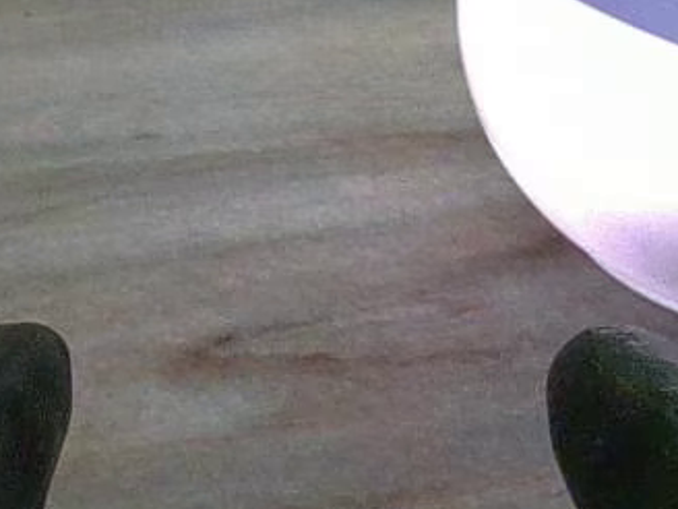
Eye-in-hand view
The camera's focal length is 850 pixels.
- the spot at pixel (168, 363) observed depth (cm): 14.2
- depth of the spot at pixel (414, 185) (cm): 19.2
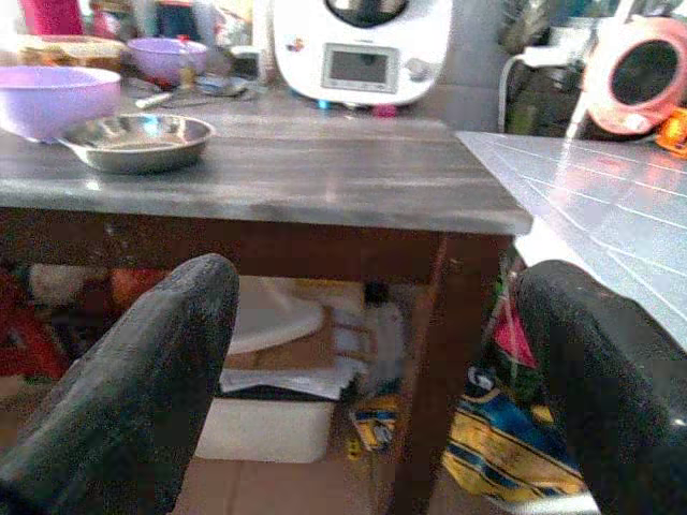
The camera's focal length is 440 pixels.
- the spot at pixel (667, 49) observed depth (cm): 59.6
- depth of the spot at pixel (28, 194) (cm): 36.4
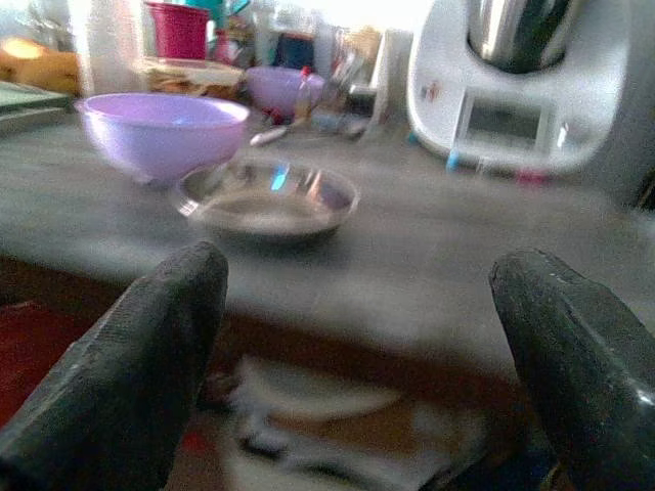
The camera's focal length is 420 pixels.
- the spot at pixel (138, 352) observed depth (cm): 6.1
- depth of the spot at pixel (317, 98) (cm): 72.3
